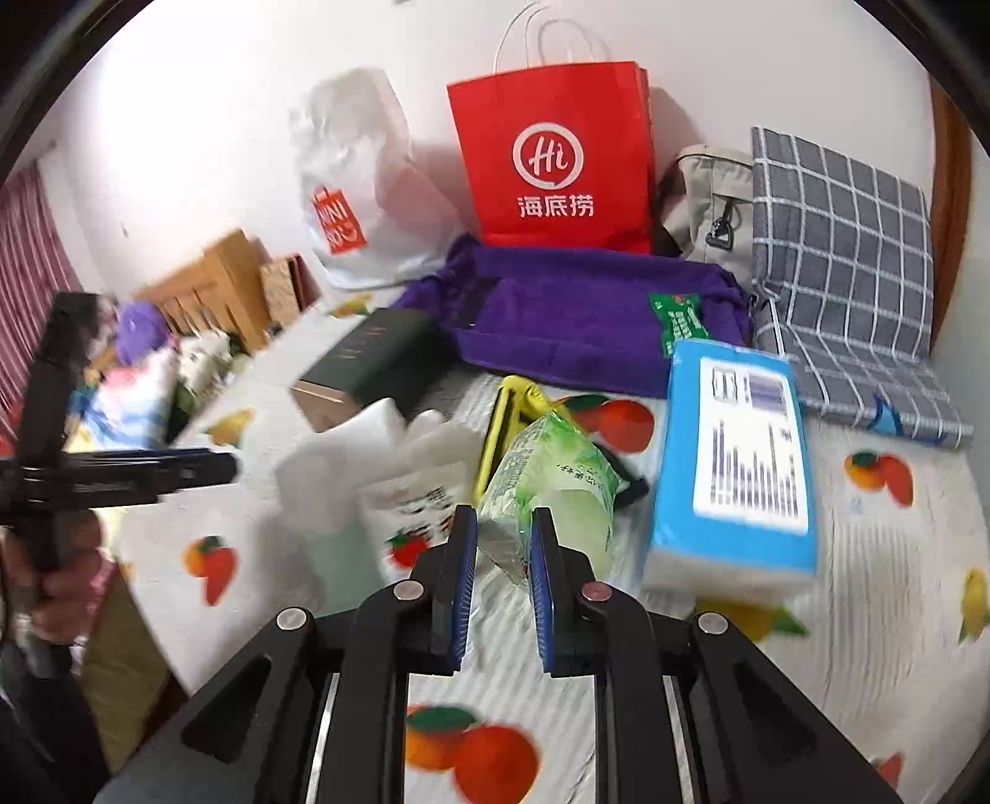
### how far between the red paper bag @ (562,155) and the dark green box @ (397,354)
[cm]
30.3cm

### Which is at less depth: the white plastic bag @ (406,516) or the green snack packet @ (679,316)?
the white plastic bag

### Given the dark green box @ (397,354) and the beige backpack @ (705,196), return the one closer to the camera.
the dark green box

